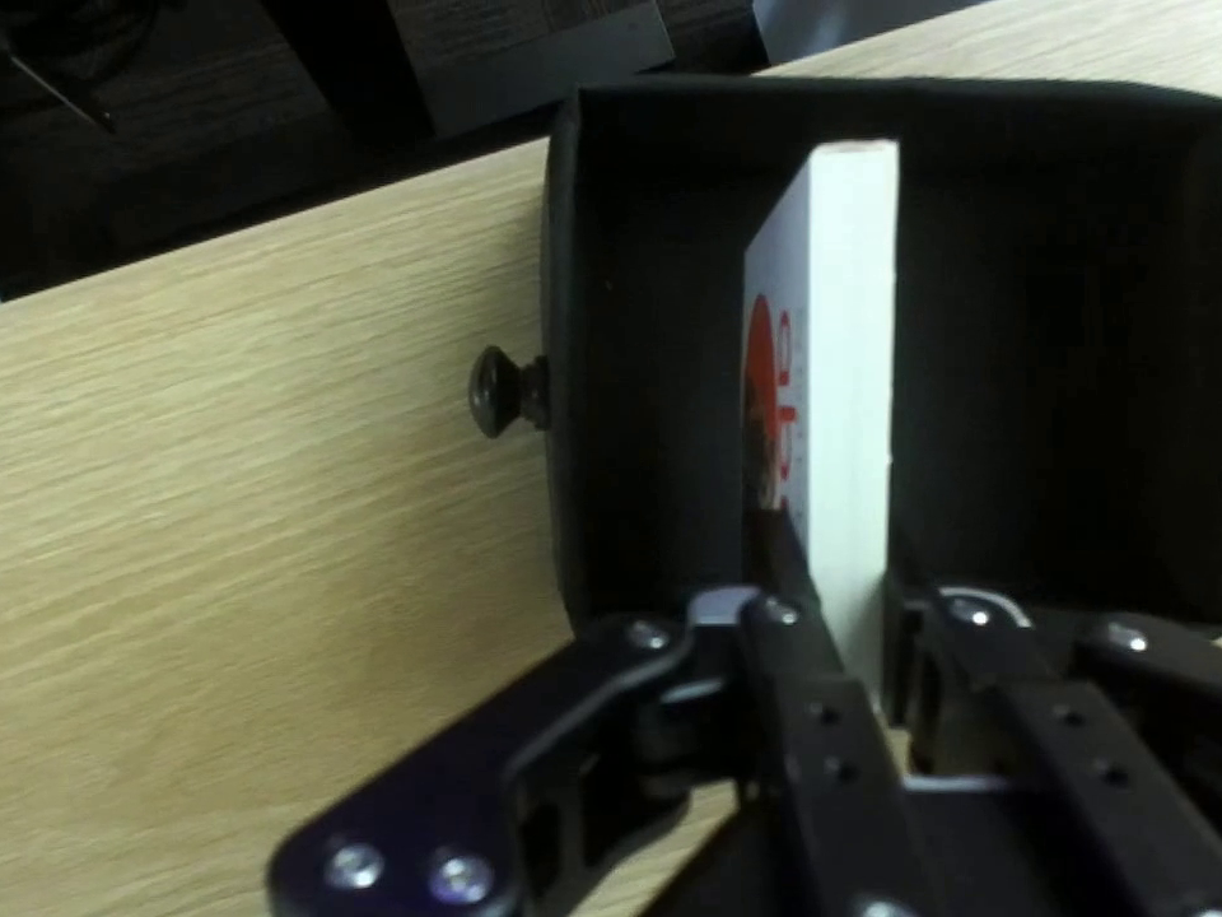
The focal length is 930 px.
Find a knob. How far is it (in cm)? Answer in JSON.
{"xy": [495, 392], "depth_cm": 23.3}
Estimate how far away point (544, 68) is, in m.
1.025
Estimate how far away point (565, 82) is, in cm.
102.5
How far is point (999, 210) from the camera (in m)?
0.284
